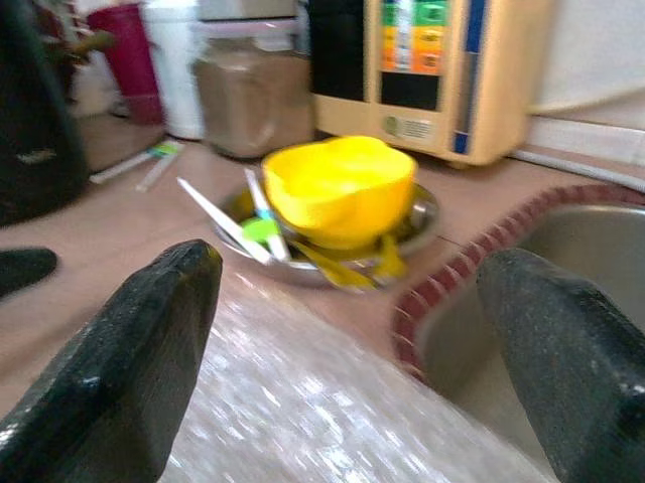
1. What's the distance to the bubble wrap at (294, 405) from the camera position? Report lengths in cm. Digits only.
13.9
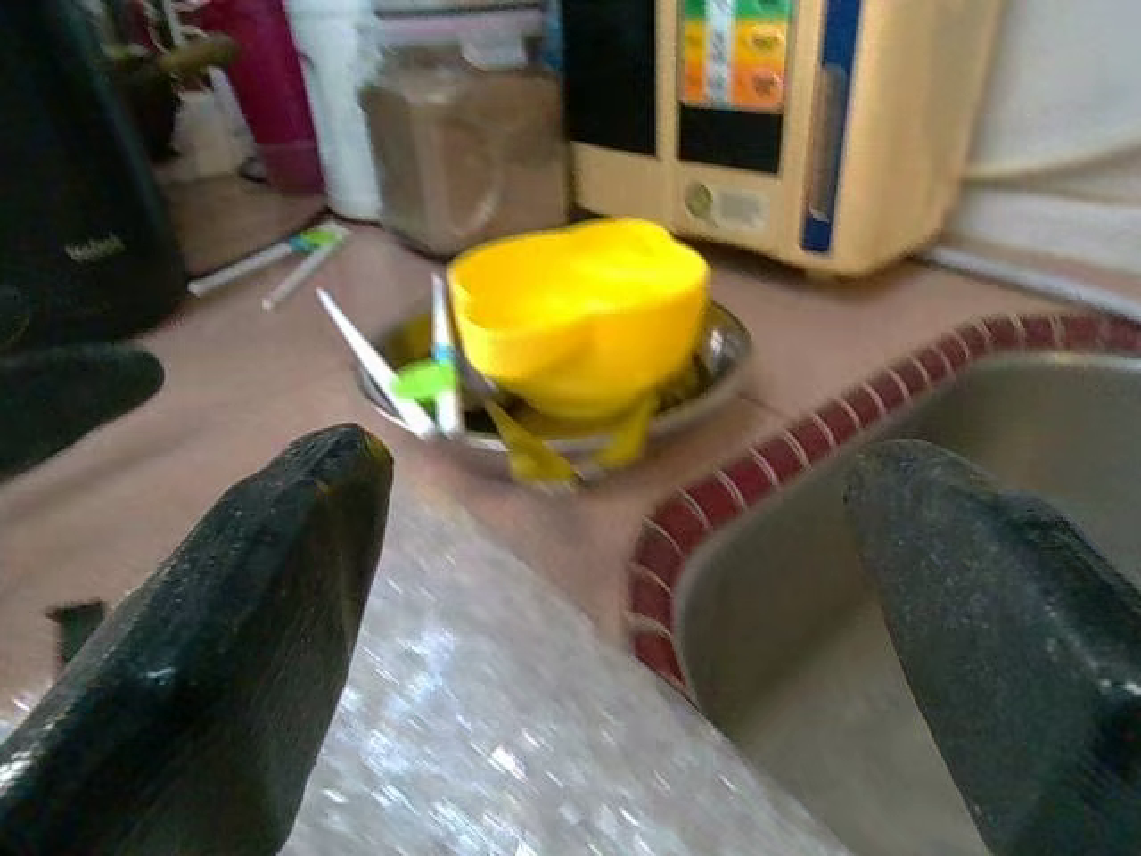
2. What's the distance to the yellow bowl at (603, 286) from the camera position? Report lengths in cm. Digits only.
33.7
